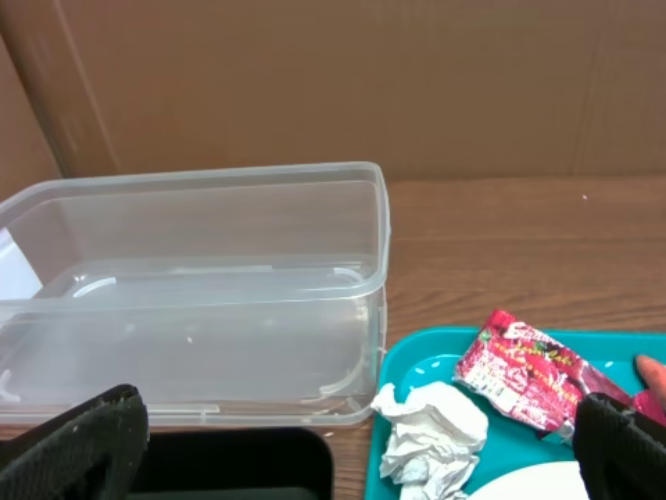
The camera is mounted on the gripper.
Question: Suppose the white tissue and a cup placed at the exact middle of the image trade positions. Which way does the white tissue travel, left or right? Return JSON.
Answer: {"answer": "left"}

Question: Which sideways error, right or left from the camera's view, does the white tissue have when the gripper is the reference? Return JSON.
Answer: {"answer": "right"}

